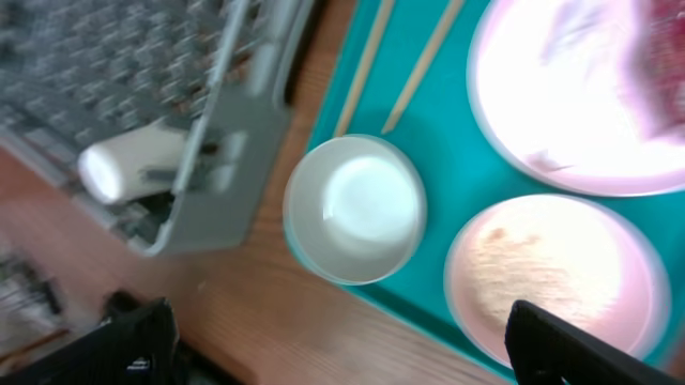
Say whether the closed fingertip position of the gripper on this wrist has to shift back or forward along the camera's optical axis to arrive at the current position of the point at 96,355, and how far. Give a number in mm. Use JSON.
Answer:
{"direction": "back", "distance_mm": 29}

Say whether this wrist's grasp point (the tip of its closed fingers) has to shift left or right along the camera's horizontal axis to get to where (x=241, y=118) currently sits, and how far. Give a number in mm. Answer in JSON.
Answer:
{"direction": "left", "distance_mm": 87}

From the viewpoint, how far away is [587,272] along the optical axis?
235mm

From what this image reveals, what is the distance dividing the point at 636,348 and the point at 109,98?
585 millimetres

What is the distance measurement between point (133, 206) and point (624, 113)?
0.445 m

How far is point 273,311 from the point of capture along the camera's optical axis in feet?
1.221

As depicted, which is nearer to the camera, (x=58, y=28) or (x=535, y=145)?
(x=535, y=145)

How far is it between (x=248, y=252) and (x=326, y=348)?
0.131 m

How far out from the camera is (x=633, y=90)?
236 mm

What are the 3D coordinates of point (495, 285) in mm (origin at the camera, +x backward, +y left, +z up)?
(-259, -117, -70)

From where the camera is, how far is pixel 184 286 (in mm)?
429

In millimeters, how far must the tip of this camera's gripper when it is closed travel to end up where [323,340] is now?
276

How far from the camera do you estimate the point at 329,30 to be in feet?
1.124

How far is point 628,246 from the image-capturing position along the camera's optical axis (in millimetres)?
210

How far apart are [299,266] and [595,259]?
0.251 metres

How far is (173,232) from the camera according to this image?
29.9cm

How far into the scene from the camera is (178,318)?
434 millimetres

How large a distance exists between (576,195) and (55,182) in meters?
0.488

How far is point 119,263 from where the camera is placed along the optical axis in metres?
0.483

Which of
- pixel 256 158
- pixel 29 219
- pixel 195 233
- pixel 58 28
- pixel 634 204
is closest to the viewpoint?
pixel 634 204

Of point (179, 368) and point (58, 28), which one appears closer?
point (179, 368)

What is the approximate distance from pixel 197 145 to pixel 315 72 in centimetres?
14.0

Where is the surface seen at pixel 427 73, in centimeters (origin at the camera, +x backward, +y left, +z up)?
(-30.0, -7.6, 10.2)

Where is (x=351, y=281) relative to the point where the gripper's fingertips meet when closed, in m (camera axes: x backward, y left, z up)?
(-0.187, -0.010, -0.039)

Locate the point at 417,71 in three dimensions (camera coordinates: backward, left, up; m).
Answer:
(-0.301, -0.068, 0.104)

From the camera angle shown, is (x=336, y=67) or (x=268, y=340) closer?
(x=336, y=67)

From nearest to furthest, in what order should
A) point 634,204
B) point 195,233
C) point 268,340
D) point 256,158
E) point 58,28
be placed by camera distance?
point 634,204, point 195,233, point 256,158, point 268,340, point 58,28
